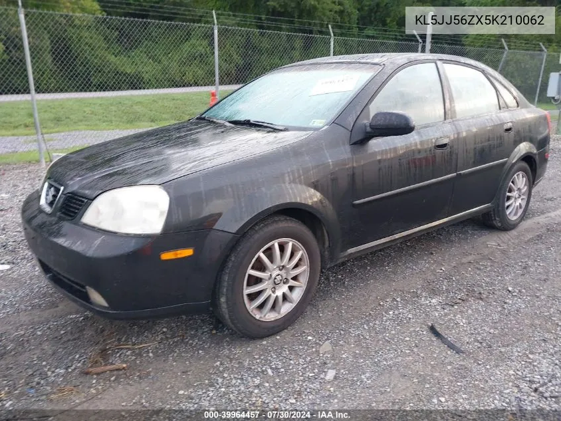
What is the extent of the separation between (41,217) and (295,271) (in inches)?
59.8

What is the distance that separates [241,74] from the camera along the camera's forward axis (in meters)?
13.8

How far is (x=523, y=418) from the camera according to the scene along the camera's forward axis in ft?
7.45

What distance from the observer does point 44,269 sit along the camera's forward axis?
115 inches

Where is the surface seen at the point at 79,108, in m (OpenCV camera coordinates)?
(-6.43, -3.27, 15.78)

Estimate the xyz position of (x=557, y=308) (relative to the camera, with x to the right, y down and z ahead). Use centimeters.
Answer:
(183, 65, 327)

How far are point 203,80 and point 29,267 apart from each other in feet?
35.0

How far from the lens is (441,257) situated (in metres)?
4.16

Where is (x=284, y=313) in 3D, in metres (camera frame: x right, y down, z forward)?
(0.03, 0.62, 2.99)

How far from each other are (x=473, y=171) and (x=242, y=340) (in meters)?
2.36

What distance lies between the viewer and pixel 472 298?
342 centimetres

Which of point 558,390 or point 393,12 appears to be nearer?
point 558,390

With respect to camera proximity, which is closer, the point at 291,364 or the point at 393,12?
the point at 291,364

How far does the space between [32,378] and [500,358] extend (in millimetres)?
2501

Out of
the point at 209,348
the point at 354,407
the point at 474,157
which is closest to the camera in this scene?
the point at 354,407

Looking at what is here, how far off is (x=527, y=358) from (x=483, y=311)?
0.54 metres

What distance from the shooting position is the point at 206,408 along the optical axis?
2.34 meters

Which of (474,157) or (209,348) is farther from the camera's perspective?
(474,157)

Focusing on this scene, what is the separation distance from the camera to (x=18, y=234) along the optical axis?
4682 mm

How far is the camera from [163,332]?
3.02 metres

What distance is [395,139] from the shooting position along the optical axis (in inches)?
136

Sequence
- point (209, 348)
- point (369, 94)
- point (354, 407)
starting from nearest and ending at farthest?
1. point (354, 407)
2. point (209, 348)
3. point (369, 94)

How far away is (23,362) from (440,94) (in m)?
3.41
